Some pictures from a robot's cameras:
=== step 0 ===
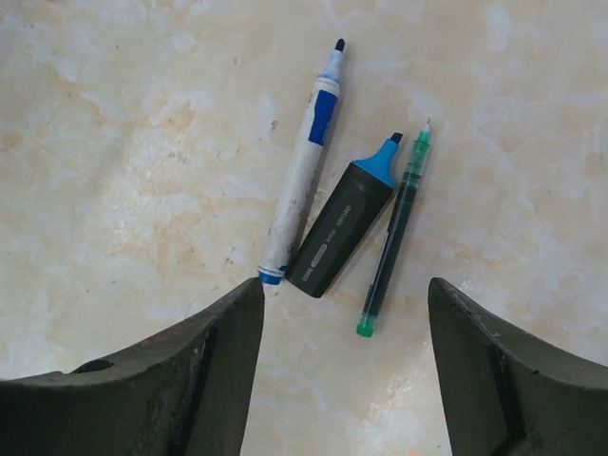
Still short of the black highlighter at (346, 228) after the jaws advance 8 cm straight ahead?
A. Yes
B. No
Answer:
B. No
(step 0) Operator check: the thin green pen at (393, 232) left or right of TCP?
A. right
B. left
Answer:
A. right
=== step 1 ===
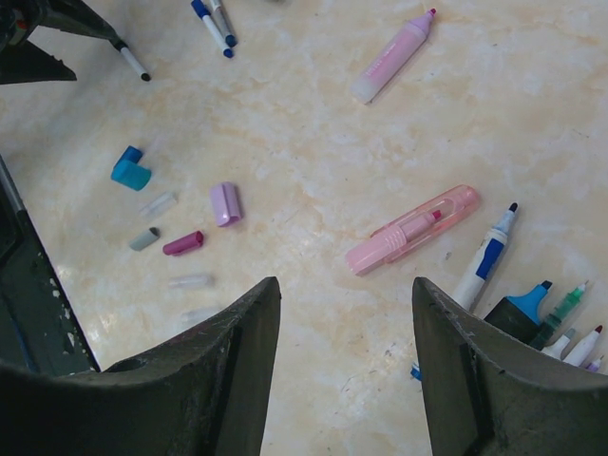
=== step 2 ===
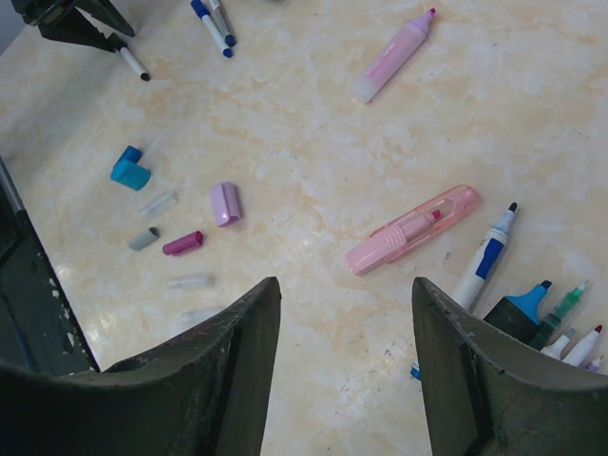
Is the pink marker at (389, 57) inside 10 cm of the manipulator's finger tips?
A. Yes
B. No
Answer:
B. No
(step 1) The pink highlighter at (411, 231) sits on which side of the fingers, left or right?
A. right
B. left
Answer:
A. right
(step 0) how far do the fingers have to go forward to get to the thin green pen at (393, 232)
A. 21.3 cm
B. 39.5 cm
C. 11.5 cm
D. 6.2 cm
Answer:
D. 6.2 cm
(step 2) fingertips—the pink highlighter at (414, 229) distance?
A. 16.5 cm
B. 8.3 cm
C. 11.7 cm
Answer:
A. 16.5 cm
